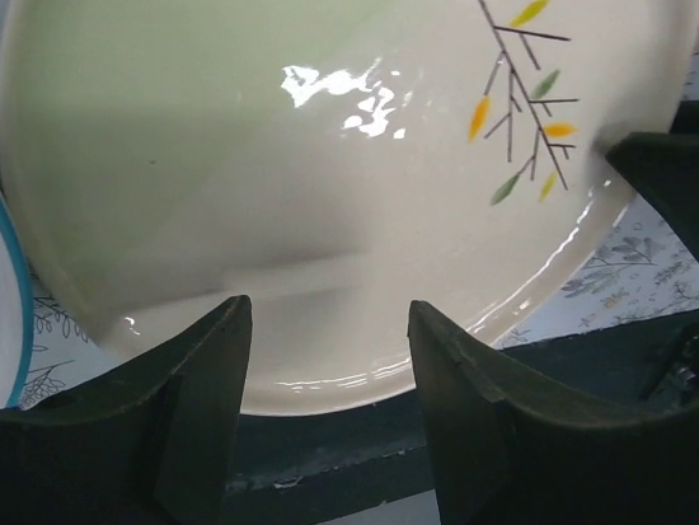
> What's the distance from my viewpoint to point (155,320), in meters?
0.159 meters
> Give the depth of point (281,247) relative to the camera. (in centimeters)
16.2 centimeters
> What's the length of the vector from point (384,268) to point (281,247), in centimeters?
4.3 centimeters
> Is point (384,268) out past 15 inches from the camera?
no
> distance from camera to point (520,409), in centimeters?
7.0 centimeters
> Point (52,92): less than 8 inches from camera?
yes
